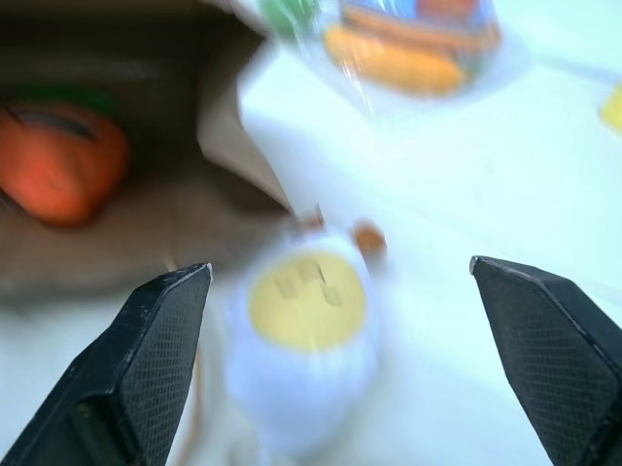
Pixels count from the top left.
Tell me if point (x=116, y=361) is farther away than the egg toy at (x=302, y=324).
No

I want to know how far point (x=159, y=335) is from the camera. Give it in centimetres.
7.1 centimetres

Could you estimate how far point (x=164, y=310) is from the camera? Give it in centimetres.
7.3 centimetres

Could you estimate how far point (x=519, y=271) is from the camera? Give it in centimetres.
8.2 centimetres

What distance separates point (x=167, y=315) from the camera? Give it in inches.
2.9 inches

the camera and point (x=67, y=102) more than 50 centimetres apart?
No

